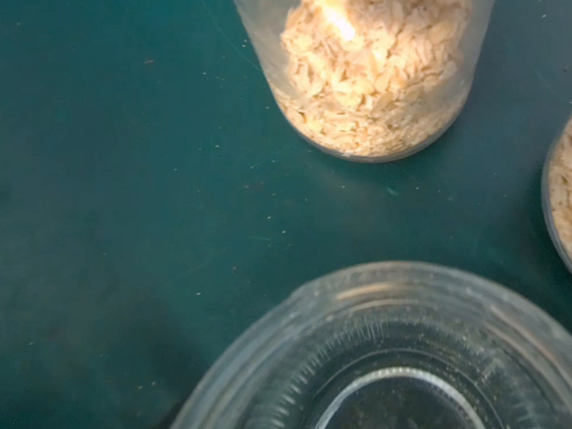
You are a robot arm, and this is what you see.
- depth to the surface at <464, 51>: 10.6 cm.
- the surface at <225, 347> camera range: 14.6 cm.
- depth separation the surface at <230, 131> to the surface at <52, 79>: 3.1 cm.
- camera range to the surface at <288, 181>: 16.2 cm.
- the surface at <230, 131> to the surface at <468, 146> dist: 10.3 cm.
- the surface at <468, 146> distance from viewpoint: 14.8 cm.
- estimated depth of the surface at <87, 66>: 20.7 cm.
